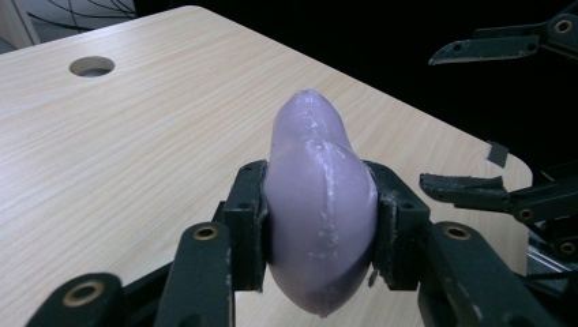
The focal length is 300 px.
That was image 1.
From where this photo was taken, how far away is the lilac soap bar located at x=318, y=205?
approximately 71 mm

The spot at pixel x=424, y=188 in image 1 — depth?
approximately 160 mm

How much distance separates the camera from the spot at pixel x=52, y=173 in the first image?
approximately 258 mm

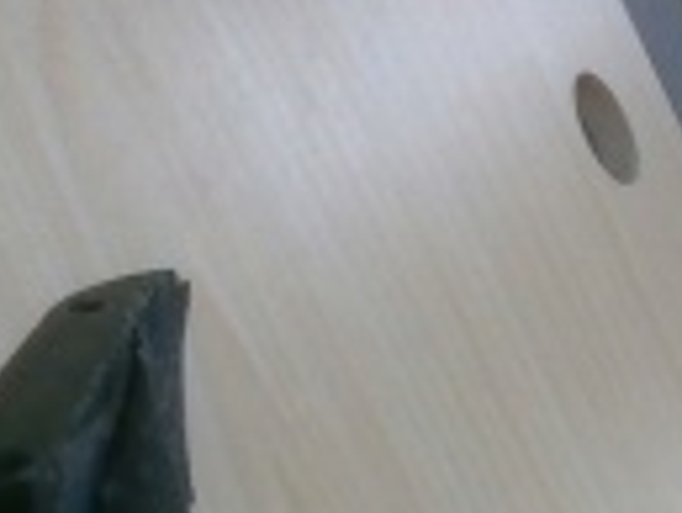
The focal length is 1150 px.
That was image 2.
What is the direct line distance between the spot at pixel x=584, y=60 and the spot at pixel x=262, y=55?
approximately 215 mm

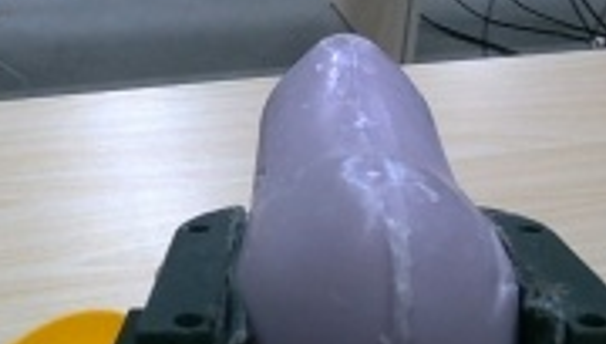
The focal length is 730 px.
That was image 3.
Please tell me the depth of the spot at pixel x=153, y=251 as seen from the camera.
approximately 346 mm

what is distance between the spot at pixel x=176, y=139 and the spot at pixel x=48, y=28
approximately 2242 mm

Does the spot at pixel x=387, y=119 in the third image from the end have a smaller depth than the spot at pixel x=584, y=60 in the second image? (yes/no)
yes

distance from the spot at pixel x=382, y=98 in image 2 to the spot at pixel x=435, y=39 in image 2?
approximately 49 mm

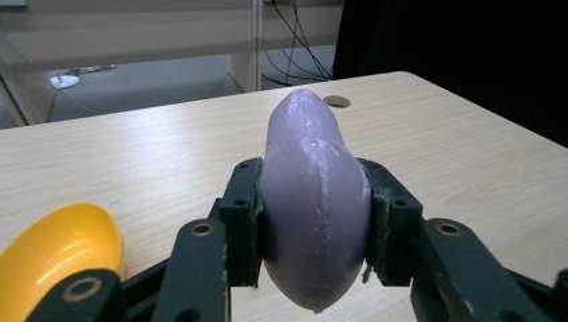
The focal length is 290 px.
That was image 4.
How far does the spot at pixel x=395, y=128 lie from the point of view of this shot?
approximately 470 mm

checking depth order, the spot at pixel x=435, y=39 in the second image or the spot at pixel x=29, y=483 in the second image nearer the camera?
the spot at pixel x=29, y=483 in the second image

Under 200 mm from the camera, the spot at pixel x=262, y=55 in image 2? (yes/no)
no

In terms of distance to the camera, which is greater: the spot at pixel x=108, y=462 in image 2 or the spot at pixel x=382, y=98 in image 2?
the spot at pixel x=382, y=98 in image 2

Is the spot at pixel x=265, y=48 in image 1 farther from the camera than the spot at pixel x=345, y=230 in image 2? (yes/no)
yes

